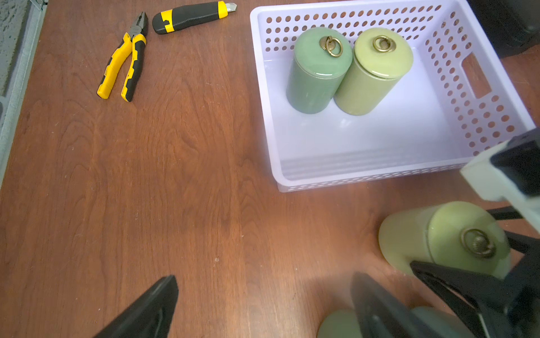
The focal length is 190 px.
Tell me the distance from the camera to the tea canister located at (432, 233).
around 18.2 cm
Estimate how far from the lens point (57, 31) is.
around 35.2 cm
depth of point (254, 93)
around 33.3 cm
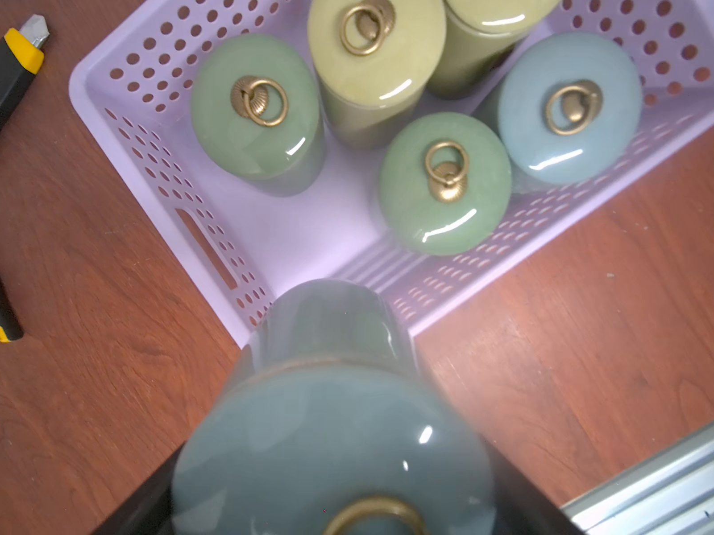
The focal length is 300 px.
Tell me the distance from the camera to the green canister located at (254, 107).
around 17.2 cm
Estimate how far from the lens the tea canister located at (330, 439) is.
around 6.0 cm
depth of point (453, 77)
around 23.0 cm
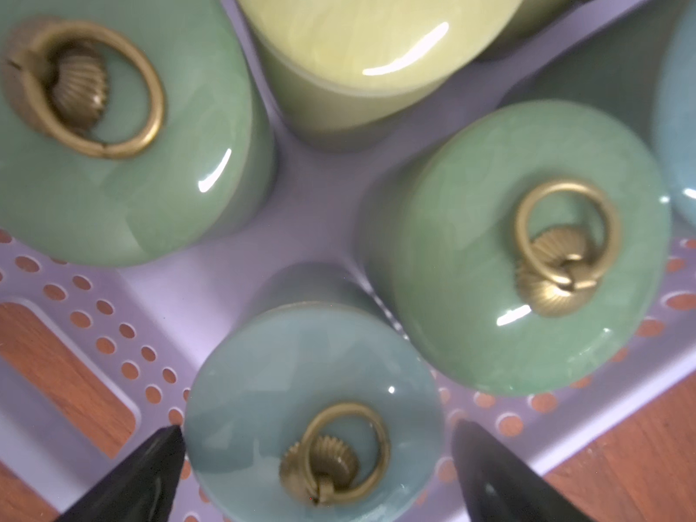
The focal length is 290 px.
Tell me the distance from the camera to the pale blue tea canister located at (312, 375).
around 8.2 cm
Estimate how far from the lens point (386, 342) is.
around 8.8 cm
depth of point (26, 101)
around 5.8 cm
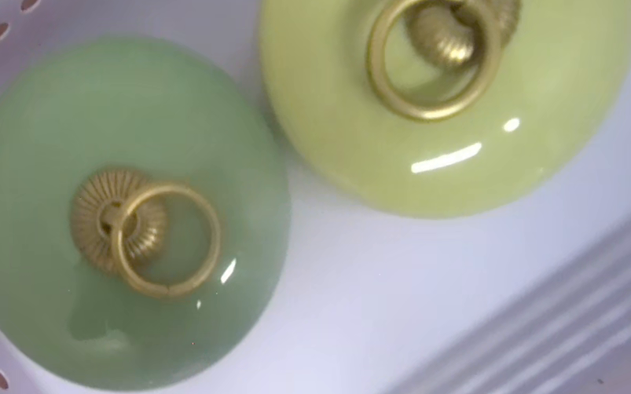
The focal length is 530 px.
Tell me the distance from the camera to point (23, 202).
around 10.9 cm
Estimate how far from the lens the basket located at (410, 321) is.
around 22.1 cm
depth of point (504, 21)
around 12.6 cm
